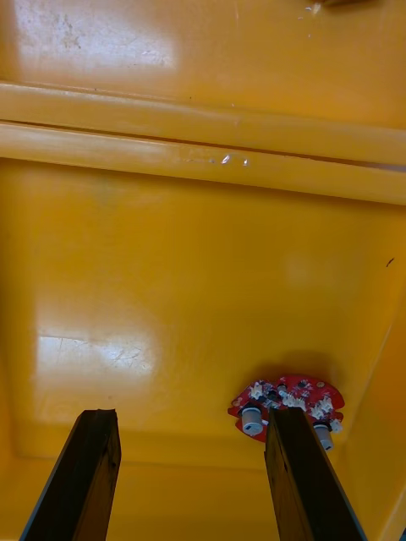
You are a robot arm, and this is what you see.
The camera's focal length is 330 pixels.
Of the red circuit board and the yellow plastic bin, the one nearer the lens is the yellow plastic bin.
